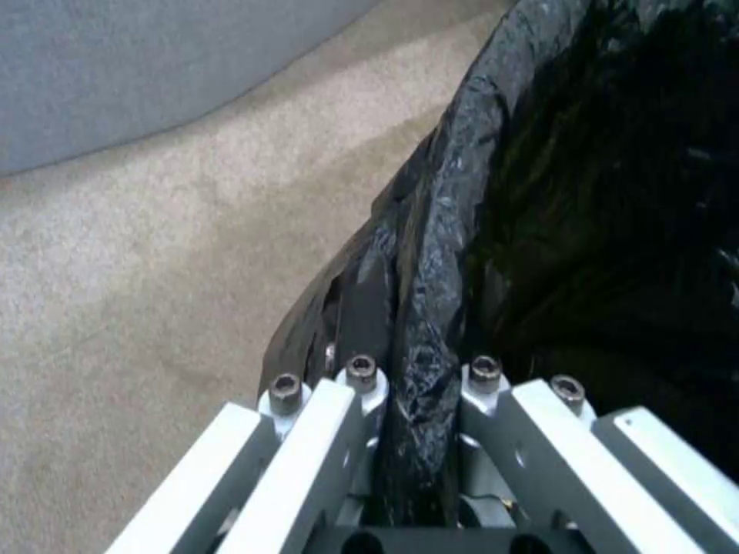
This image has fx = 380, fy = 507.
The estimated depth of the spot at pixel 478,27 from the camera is 81.1 cm.
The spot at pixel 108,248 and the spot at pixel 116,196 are 5.4 cm apart.
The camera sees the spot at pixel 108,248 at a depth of 42.2 cm.
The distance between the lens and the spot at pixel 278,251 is 47.5 cm.
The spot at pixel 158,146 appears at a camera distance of 48.4 cm.
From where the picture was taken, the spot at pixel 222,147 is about 51.0 cm away.
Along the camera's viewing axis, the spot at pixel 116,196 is 44.6 cm out.
